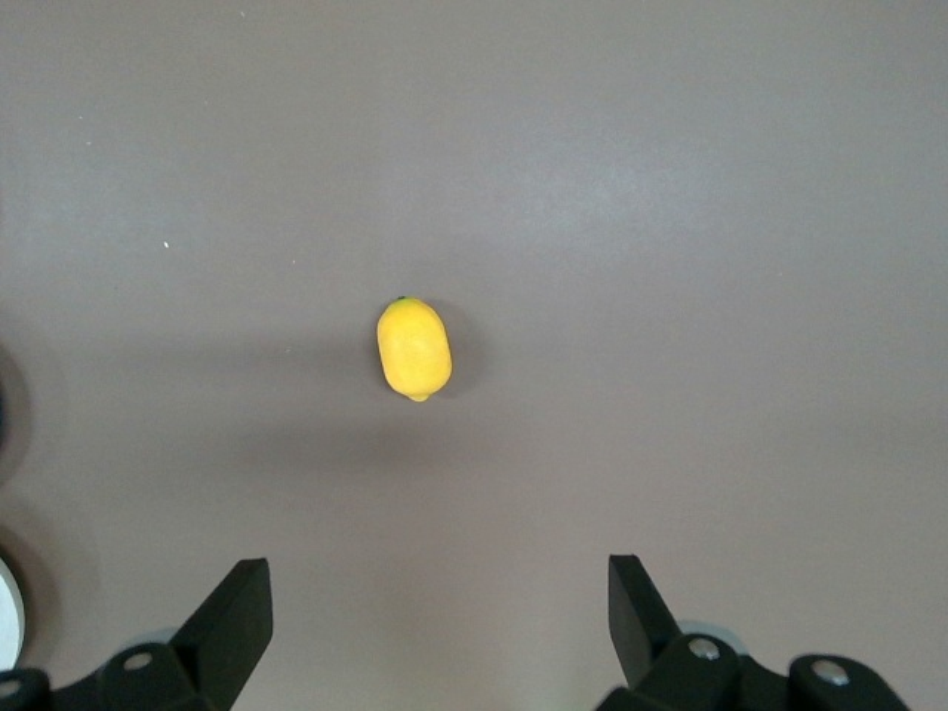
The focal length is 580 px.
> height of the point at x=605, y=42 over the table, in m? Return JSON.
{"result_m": 0.000}
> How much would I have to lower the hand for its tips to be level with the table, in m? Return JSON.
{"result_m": 0.376}
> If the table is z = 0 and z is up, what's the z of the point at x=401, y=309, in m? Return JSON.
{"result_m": 0.042}
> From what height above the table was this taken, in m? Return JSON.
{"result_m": 0.527}
